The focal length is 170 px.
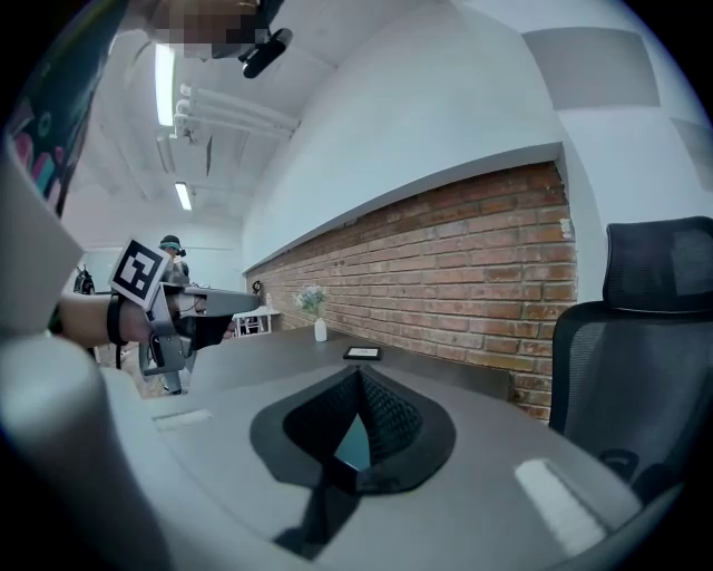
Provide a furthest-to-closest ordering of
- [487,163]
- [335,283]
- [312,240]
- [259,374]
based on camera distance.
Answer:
1. [312,240]
2. [335,283]
3. [259,374]
4. [487,163]

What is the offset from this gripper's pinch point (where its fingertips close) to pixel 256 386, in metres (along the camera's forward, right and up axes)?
(0.329, -0.309, -0.280)

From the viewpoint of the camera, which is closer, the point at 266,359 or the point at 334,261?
the point at 266,359

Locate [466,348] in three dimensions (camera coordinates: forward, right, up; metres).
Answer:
(0.521, 0.397, -0.243)

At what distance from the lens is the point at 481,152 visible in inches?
13.62

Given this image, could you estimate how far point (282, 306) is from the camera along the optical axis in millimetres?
1896

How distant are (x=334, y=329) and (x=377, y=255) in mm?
578

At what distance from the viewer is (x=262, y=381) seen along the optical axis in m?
0.464

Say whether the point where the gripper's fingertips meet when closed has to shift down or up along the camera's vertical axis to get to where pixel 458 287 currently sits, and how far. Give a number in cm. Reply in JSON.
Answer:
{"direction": "up", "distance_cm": 3.2}

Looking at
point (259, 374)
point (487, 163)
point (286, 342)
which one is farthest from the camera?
point (286, 342)

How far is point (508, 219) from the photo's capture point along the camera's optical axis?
0.412 m

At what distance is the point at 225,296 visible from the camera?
188mm

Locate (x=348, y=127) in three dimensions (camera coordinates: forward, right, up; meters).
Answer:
(0.782, -0.049, 0.903)

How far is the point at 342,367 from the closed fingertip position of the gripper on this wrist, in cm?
55.0

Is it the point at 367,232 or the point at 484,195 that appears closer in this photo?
the point at 484,195

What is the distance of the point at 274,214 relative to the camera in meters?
1.732

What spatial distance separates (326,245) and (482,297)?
979mm

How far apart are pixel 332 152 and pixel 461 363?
1.285 metres

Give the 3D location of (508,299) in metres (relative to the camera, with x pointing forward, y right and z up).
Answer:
(0.424, 0.482, -0.057)

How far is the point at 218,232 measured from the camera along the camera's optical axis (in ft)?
12.643

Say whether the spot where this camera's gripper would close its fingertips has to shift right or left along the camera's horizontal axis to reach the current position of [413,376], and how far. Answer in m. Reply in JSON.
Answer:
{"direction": "right", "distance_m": 0.194}

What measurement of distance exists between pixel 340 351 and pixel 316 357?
111mm

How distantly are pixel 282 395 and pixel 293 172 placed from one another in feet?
5.560

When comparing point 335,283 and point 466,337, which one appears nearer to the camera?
point 466,337

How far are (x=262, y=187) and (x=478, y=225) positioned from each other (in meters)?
3.191

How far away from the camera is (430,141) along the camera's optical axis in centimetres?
45.6

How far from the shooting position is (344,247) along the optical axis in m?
1.016
